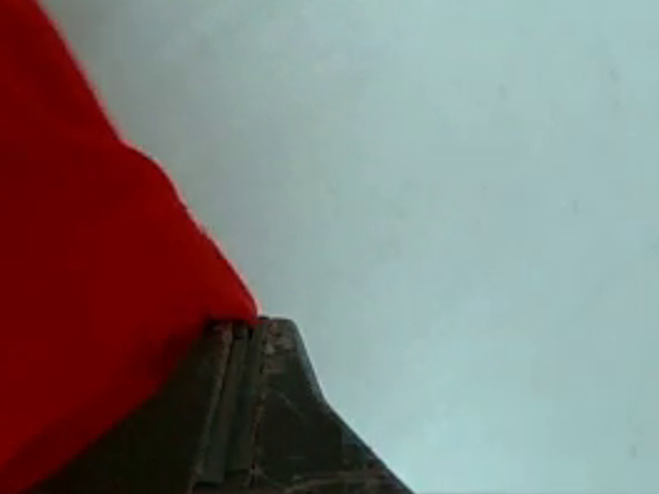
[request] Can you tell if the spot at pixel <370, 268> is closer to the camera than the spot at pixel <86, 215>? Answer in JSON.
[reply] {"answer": false}
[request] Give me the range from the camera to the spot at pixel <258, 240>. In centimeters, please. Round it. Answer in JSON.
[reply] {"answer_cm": 19}
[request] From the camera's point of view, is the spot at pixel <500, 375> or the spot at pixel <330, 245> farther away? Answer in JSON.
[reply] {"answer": "spot at pixel <500, 375>"}
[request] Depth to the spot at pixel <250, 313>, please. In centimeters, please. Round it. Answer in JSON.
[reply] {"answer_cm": 19}
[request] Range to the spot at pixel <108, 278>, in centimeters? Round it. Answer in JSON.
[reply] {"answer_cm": 17}
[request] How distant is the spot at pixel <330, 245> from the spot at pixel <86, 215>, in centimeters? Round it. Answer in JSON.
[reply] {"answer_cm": 5}
